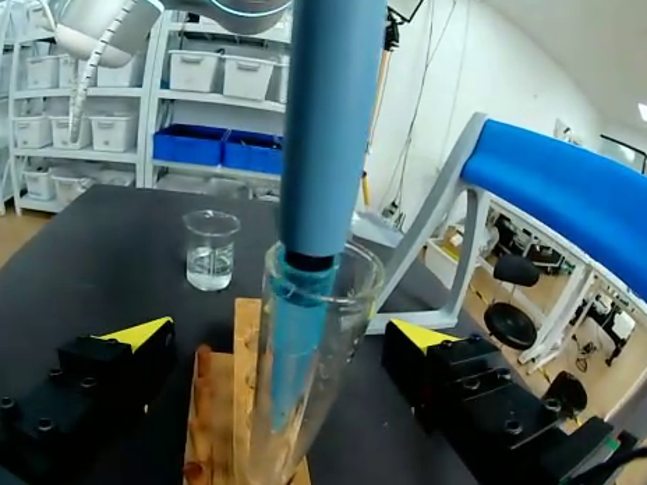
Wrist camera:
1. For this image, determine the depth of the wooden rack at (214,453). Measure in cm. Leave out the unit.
15.4
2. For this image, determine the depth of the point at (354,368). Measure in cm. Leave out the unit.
28.9
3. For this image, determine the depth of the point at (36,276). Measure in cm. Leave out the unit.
23.5
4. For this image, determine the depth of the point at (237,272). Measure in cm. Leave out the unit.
38.8
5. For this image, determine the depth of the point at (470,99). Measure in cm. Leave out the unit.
241.6
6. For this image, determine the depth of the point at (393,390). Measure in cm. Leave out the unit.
27.0
